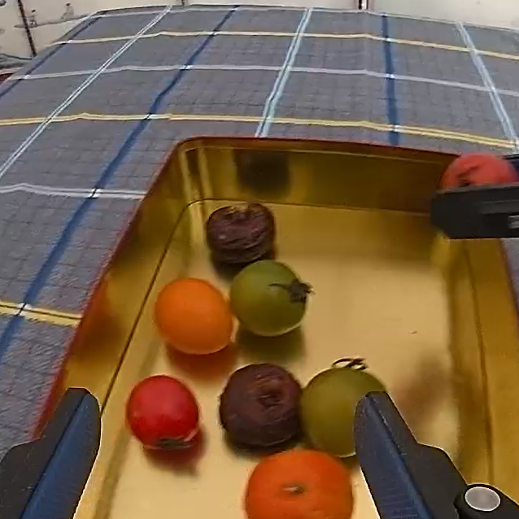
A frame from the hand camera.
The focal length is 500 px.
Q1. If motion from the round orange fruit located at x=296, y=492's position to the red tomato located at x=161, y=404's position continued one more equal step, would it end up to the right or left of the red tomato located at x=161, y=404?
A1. left

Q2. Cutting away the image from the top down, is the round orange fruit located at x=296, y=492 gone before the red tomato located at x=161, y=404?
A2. no

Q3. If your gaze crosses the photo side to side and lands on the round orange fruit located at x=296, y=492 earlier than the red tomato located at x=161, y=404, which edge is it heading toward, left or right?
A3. left

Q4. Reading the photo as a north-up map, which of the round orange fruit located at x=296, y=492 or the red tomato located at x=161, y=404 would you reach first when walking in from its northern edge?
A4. the red tomato

